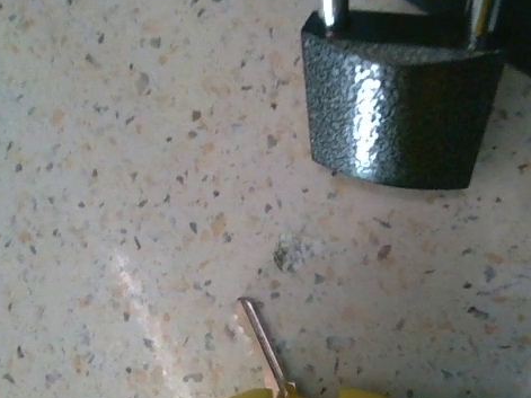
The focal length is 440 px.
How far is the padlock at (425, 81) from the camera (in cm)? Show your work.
Physical size ≈ 3.1 cm
Edges: (304, 81), (498, 81)
Size in pixels = 498 − 304 = 194 px
Depth = focal length × physical size ÷ size in pixels = 440 × 3.1 ÷ 194 = 7.0 cm
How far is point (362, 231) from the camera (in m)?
0.094
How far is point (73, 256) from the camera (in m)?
0.110
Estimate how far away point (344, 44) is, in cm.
6.7
